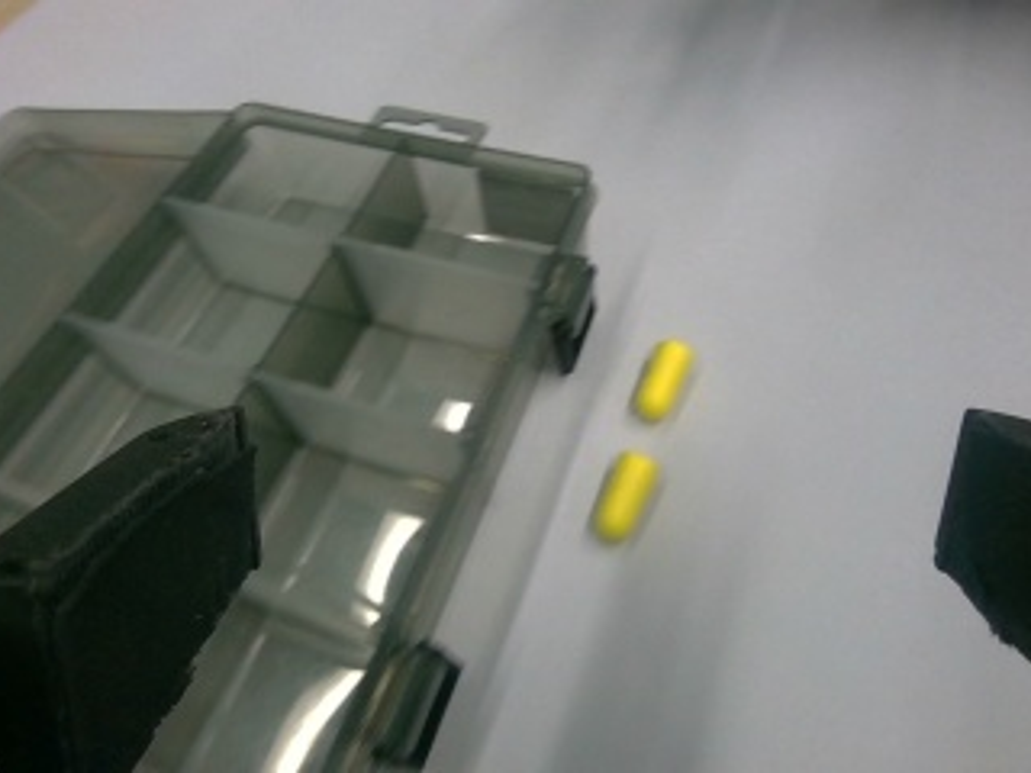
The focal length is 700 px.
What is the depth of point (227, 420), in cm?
7.9
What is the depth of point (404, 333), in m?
0.238
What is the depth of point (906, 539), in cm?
19.5
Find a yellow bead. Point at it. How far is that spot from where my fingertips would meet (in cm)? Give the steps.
Where the fingertips would meet: pixel (594, 433), depth ≈ 11.4 cm
Yellow bead: pixel (633, 475), depth ≈ 19.7 cm
Forward = object depth - fingertip depth = 19.7 - 11.4 = 8.3 cm
Right of the fingertips ≈ 1.8 cm
Down from the fingertips ≈ 1.7 cm
Distance = sqrt(forward^2 + right^2 + down^2) = sqrt(8.3^2 + 1.8^2 + 1.7^2) = 8.7 cm
